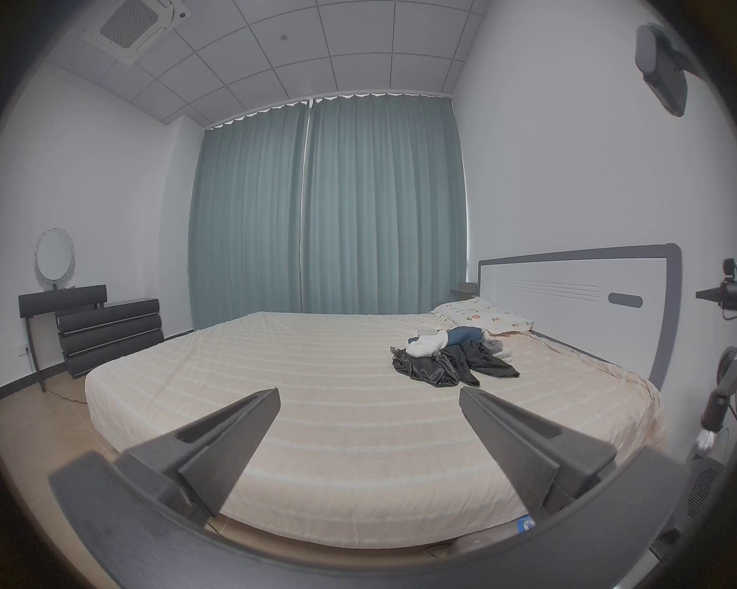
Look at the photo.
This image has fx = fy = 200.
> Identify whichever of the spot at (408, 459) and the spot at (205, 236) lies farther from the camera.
the spot at (205, 236)
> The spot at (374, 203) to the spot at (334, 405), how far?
1.85 m
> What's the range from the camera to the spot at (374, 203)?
1.88 m
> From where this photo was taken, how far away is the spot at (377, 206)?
1.89 m
